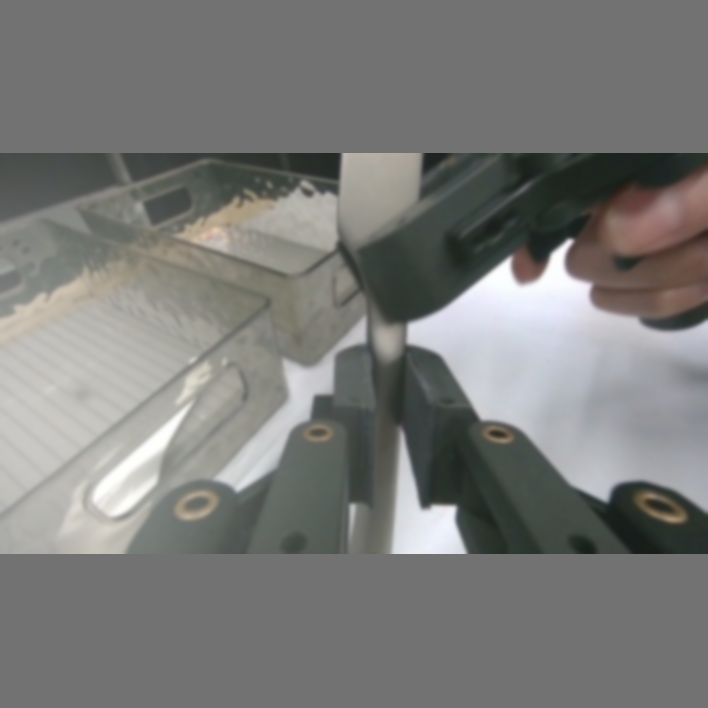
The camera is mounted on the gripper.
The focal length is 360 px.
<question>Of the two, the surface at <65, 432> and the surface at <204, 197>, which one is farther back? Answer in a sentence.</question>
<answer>The surface at <204, 197> is the farther one.</answer>
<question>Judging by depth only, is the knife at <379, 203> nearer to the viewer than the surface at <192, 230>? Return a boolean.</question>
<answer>True</answer>
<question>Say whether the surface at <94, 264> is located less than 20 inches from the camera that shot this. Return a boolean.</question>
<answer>True</answer>
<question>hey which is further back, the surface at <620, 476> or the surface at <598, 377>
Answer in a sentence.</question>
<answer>The surface at <598, 377> sits farther back.</answer>
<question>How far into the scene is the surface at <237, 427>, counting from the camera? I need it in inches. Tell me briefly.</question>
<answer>8.0 inches or so.</answer>
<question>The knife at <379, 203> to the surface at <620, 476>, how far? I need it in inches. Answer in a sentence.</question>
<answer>That's roughly 8.1 inches.</answer>
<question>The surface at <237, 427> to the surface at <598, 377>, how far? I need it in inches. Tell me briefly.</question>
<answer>approx 9.4 inches</answer>
